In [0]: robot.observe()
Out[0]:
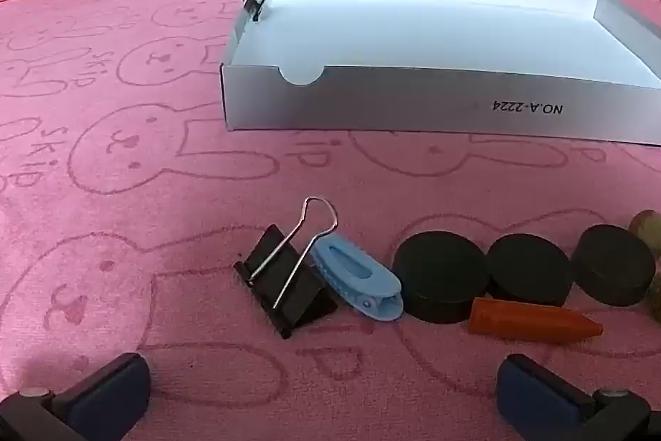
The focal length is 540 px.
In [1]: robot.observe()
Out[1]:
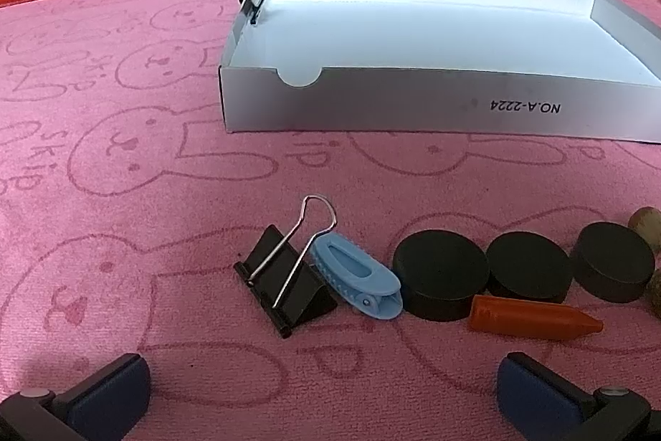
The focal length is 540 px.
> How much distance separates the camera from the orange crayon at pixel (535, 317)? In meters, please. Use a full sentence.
Seen from the camera, the orange crayon at pixel (535, 317) lies at a depth of 0.16 metres.
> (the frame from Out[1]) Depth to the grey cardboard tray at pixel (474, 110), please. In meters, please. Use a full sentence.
The range from the camera to the grey cardboard tray at pixel (474, 110) is 0.25 metres.
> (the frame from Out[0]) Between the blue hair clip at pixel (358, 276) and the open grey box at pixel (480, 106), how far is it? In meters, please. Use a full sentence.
The Euclidean distance from the open grey box at pixel (480, 106) to the blue hair clip at pixel (358, 276) measures 0.12 metres.
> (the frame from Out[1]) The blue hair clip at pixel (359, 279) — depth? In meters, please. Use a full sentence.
The distance between the lens and the blue hair clip at pixel (359, 279) is 0.17 metres.
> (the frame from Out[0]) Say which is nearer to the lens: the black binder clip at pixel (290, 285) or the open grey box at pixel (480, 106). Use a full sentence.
Looking at the black binder clip at pixel (290, 285) and the open grey box at pixel (480, 106), the camera sits closer to the black binder clip.
